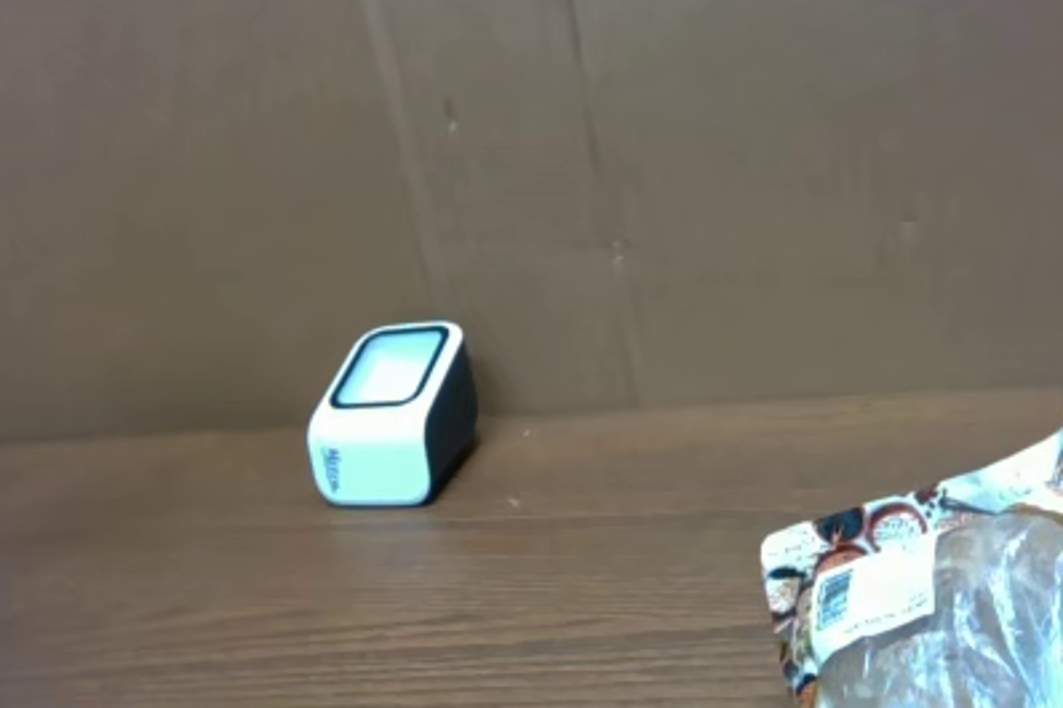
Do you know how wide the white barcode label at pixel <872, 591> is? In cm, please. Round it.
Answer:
4 centimetres
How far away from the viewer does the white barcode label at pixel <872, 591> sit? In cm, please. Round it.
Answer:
27 centimetres
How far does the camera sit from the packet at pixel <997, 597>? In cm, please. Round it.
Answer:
24 centimetres
